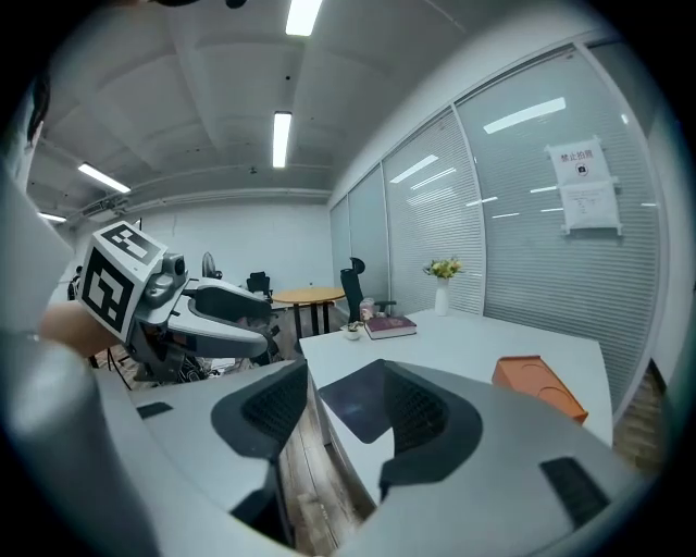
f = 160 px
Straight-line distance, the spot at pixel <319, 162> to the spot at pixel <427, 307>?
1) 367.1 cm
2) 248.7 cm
1
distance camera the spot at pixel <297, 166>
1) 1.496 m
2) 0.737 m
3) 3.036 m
3
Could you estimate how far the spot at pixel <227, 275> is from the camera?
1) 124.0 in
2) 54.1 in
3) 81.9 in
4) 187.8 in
1
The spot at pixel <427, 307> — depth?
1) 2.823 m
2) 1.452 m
2
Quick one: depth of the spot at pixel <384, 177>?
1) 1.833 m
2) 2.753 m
1
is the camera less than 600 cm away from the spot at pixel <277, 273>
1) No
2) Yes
2
